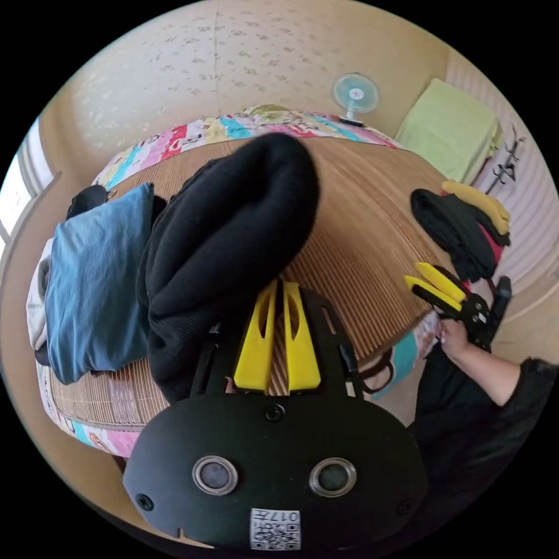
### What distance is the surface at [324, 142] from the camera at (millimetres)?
576 millimetres.

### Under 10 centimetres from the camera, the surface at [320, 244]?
No.

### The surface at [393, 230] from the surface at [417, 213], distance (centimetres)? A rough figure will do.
14 centimetres.

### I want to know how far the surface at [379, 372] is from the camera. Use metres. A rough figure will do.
0.20 metres.

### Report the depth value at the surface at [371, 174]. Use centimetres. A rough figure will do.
45 centimetres.

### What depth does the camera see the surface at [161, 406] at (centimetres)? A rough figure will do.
16 centimetres.

